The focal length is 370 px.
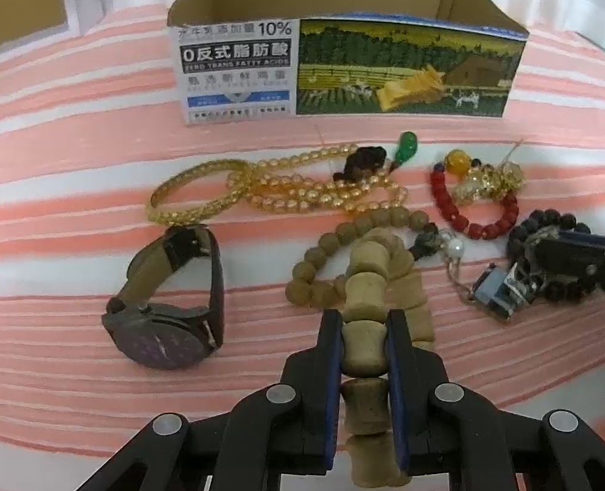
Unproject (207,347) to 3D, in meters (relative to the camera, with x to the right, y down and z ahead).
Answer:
(-0.039, 0.040, 0.142)

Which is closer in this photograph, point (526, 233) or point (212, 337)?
point (212, 337)

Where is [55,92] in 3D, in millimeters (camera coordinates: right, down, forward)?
(-279, -158, 318)

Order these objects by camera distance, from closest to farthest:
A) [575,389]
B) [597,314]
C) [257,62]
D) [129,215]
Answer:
[575,389] < [597,314] < [129,215] < [257,62]

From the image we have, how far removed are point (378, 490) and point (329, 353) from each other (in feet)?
0.244

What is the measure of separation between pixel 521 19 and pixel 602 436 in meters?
0.721

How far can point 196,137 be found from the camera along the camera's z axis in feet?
0.838

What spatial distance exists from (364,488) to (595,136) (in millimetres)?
384

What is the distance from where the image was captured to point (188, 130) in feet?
0.855

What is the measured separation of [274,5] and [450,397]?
42.4 centimetres

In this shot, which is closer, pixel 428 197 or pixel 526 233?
pixel 526 233

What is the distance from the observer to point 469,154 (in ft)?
0.810

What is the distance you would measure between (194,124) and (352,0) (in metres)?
0.250

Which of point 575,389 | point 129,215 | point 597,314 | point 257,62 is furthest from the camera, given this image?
point 257,62

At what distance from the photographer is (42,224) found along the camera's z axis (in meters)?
0.203

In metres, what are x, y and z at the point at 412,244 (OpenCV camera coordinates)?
(0.059, 0.000, 0.195)

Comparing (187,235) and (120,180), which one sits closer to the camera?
(187,235)

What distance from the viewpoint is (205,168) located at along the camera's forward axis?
0.229 meters

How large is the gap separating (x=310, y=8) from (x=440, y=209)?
0.304m

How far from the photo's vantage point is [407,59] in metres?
0.236

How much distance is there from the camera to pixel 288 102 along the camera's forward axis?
261 millimetres

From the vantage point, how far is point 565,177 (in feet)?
0.780

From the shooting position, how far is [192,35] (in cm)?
21.0
